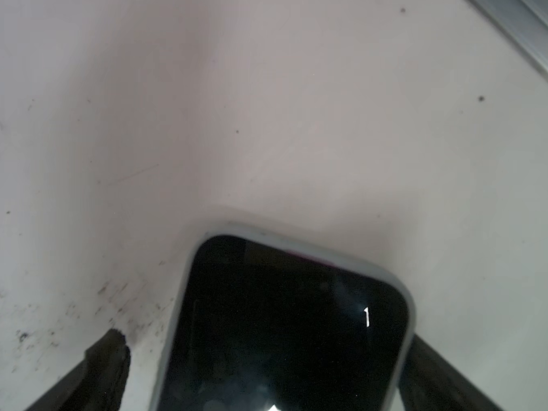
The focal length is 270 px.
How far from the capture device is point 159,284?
0.090 metres

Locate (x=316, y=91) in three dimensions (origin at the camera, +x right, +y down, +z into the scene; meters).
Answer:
(0.014, -0.034, 0.087)

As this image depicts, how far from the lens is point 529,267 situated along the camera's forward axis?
93mm

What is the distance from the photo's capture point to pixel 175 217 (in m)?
0.089

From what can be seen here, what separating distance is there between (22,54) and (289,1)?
89mm

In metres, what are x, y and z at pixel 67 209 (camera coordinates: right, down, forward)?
(-0.070, 0.001, 0.089)

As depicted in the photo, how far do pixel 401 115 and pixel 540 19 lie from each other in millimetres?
55

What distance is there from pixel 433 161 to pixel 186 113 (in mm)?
81

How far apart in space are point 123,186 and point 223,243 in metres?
0.038

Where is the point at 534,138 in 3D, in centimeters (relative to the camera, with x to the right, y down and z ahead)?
(8.3, -2.0, 9.0)

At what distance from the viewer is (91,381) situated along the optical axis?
7.6cm

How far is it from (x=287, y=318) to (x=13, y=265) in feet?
0.311

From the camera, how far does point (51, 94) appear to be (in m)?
0.085

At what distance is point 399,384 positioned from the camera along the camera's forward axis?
0.097 meters

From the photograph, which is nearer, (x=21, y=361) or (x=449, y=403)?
(x=449, y=403)

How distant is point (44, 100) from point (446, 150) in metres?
0.133

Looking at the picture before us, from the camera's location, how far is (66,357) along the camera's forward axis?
0.094m

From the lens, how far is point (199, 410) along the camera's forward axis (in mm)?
93

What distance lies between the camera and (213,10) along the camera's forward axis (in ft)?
0.273
